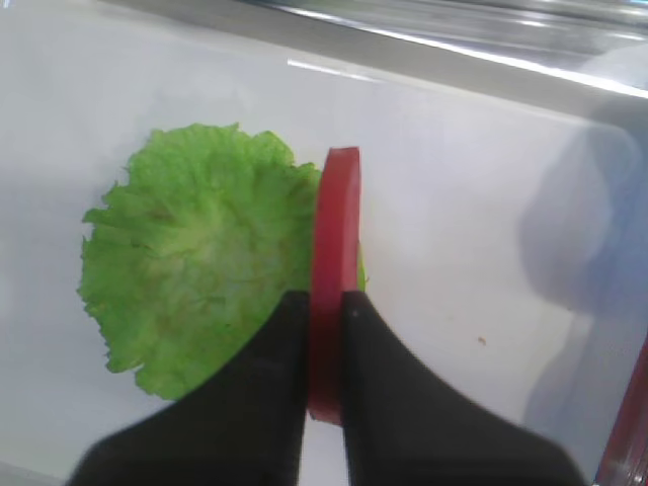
Prompt: Tell me the distance between the spot at pixel 251,28 and the red tomato slice at 334,233. Round it.
Response: 14 centimeters

Prompt: Tell me how far into the scene the spot at pixel 313,125 sits, measured from the camera. Round it.
Response: 22 centimeters

Prompt: In this image, which is closer: the red tomato slice at 334,233 or the spot at pixel 622,336?
Response: the red tomato slice at 334,233

Prompt: Compute the depth of the spot at pixel 576,383 in camera coordinates. Round it.
Response: 23 centimeters

Prompt: distance the spot at pixel 622,336 and the spot at pixel 56,314
Round it.
Response: 27 centimeters

Prompt: Estimate how far from the lens the spot at pixel 251,28 is. Round it.
Response: 22 centimeters

Prompt: Check: the spot at pixel 56,314 nearer than 13 centimeters to camera?
Response: no

